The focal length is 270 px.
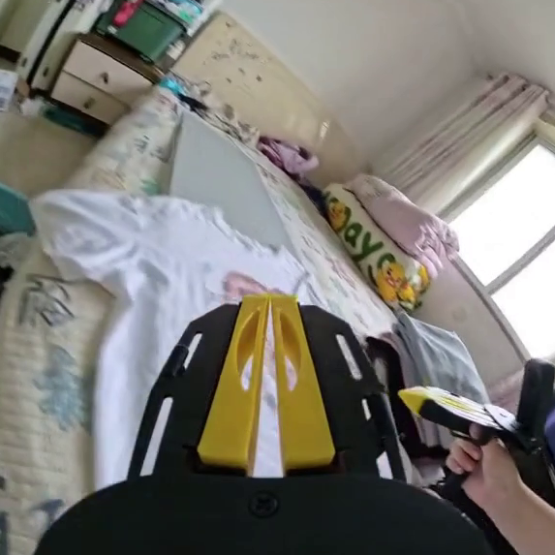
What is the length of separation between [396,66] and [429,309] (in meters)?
2.37

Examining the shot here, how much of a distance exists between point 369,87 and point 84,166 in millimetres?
2753

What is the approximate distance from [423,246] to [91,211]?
5.990 feet

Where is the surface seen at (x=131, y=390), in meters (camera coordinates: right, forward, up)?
(-0.167, 0.266, -0.128)

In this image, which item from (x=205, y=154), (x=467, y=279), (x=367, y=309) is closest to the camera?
(x=205, y=154)

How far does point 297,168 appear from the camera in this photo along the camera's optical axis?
2322 millimetres

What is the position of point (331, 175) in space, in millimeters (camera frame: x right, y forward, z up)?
(584, 2786, 1092)

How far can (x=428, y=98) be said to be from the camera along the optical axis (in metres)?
2.40

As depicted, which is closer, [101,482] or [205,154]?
[101,482]

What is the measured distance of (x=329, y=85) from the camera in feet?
7.19

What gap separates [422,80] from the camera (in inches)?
88.05

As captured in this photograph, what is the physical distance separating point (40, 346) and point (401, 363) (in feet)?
3.08

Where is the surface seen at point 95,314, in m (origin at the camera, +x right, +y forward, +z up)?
(-0.235, 0.302, -0.045)

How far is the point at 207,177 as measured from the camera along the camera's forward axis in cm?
88.3

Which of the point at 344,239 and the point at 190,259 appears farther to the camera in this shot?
the point at 344,239

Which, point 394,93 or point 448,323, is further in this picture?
point 394,93

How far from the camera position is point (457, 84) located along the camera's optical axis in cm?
226.8

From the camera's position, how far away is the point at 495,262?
2025 mm

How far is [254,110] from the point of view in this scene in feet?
7.05

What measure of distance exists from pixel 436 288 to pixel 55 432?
8.170ft

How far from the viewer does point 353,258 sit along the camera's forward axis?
1976 mm

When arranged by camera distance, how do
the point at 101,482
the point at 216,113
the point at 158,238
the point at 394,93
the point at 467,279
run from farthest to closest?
1. the point at 394,93
2. the point at 467,279
3. the point at 216,113
4. the point at 158,238
5. the point at 101,482

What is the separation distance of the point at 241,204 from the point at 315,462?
3.037 feet
